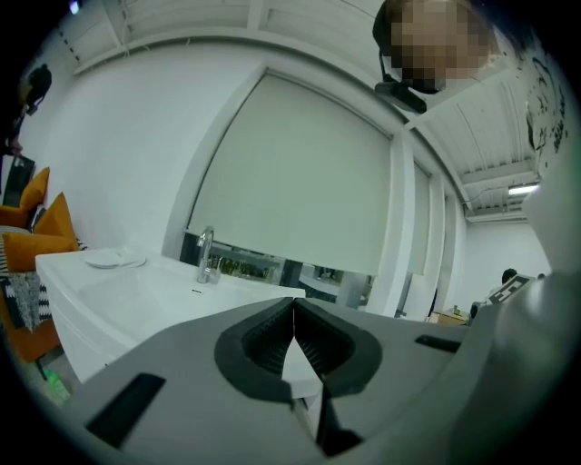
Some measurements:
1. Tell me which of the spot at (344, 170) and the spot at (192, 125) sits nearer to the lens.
The spot at (192, 125) is closer to the camera.
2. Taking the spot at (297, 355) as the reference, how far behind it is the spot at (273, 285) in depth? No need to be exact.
It's 16 inches farther away.
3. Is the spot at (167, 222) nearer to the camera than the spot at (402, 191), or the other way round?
Pretty sure it's the spot at (167, 222).
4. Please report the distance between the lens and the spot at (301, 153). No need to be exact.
Maybe 36 inches.
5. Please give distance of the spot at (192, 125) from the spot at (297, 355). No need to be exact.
~45 inches
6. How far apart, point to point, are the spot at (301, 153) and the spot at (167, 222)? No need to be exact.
About 37 inches apart.
